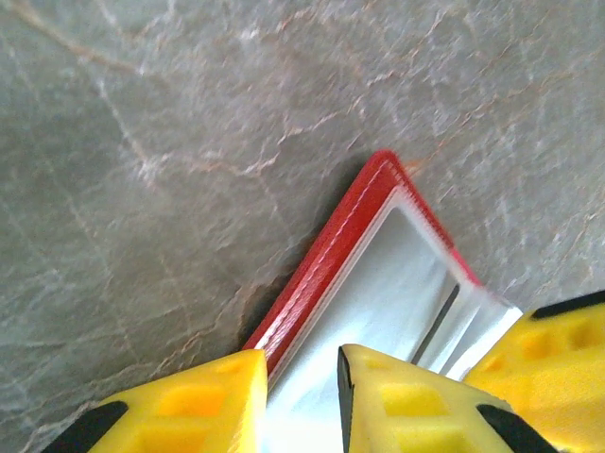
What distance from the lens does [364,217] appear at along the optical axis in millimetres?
113

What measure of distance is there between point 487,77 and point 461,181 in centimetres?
4.0

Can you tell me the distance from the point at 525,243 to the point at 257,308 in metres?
0.146

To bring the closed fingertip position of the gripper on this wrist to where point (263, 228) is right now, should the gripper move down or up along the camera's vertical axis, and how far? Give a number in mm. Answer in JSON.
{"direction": "up", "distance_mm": 34}

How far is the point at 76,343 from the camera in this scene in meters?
0.081

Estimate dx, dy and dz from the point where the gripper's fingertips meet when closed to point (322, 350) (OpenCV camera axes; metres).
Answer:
(0.006, 0.002, 0.017)

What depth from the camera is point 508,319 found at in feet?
0.597

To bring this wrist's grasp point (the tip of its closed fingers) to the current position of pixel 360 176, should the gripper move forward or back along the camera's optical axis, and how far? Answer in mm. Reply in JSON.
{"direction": "forward", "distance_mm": 19}

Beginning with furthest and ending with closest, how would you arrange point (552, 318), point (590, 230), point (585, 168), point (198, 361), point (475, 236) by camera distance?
point (590, 230) → point (585, 168) → point (475, 236) → point (552, 318) → point (198, 361)

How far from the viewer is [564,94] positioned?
17.4 cm

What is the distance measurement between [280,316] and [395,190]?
0.054 metres

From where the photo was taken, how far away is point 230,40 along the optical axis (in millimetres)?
86

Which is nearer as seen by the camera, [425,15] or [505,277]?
[425,15]

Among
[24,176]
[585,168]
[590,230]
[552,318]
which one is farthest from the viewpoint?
[590,230]

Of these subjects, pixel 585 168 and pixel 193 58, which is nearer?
pixel 193 58

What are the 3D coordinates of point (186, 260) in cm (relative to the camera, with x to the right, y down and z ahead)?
(-2.7, 0.8, 9.1)

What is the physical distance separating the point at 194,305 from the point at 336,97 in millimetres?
69

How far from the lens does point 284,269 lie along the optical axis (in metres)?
0.107

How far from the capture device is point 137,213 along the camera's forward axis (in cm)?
8.3

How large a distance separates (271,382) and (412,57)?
109 millimetres

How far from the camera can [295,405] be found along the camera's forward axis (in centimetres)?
10.8

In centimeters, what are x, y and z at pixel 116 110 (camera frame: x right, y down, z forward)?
(-3.8, -2.4, 7.7)

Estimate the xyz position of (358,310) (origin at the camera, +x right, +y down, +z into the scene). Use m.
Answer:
(0.019, 0.026, 0.116)

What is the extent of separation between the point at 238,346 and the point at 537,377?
0.088 meters

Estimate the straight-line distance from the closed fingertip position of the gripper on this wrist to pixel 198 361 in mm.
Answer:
28

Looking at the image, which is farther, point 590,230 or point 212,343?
point 590,230

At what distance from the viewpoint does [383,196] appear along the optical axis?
11.6cm
